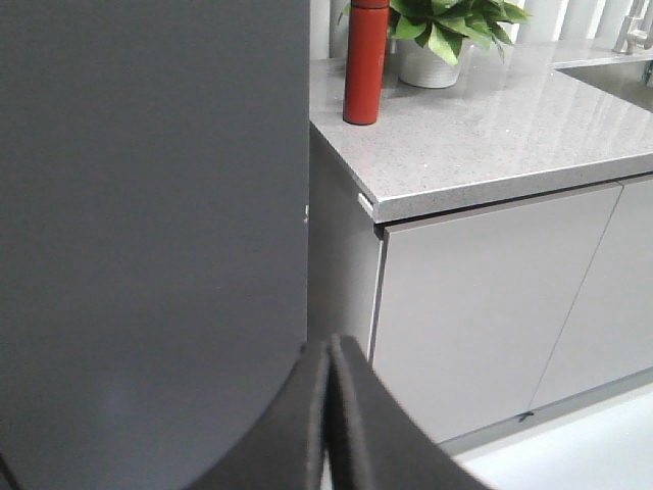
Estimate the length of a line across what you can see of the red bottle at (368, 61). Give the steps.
Real span ≈ 6.3 cm
Edge pixels: (347, 60), (383, 63)
Span in pixels = √((383 - 347)² + (63 - 60)²) = 36 px
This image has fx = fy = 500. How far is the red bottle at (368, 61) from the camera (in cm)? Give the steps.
Distance = focal length × real span / span in pixels = 500 × 6.3 / 36 = 87.5 cm
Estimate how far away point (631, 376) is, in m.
1.419
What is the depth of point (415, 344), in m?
0.943
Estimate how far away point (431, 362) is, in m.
0.994
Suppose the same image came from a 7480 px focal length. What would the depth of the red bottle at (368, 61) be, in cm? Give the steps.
Distance = focal length × real span / span in pixels = 7480 × 6.3 / 36 = 1309.0 cm
